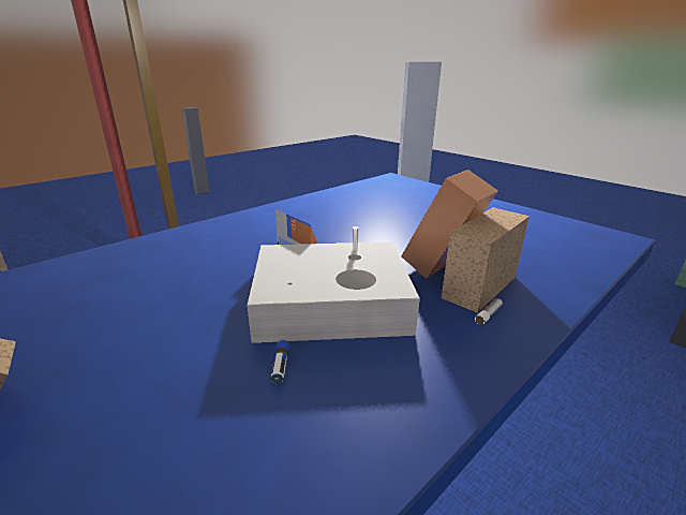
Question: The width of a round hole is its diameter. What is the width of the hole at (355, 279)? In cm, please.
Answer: Approx. 4.0 centimetres.

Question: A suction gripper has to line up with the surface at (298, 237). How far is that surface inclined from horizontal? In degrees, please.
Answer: Approx. 90 deg.

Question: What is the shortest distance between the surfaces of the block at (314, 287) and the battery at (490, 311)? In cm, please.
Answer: Approx. 6.5 centimetres.

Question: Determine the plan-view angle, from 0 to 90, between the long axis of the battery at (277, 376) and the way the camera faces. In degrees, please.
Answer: Approx. 1 deg.

